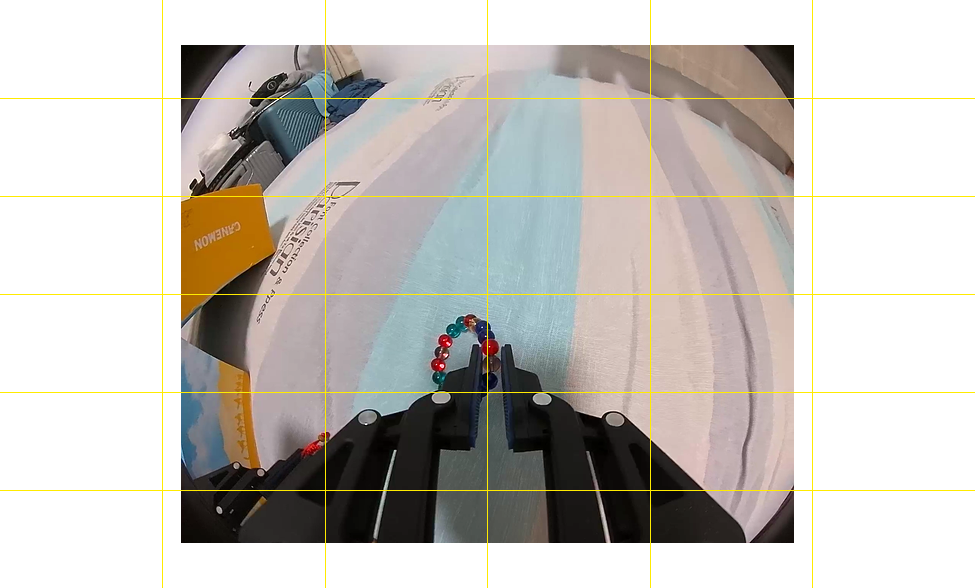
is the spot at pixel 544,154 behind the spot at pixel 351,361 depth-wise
yes
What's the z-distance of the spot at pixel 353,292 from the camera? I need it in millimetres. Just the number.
193
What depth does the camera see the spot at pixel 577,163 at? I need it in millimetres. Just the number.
275
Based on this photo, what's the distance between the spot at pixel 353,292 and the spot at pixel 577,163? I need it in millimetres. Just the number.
314
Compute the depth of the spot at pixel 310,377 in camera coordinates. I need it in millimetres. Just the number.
151
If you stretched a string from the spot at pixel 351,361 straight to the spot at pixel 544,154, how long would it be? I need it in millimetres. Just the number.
339
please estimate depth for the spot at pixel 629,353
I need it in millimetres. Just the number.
152
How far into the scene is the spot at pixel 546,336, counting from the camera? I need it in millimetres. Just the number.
165
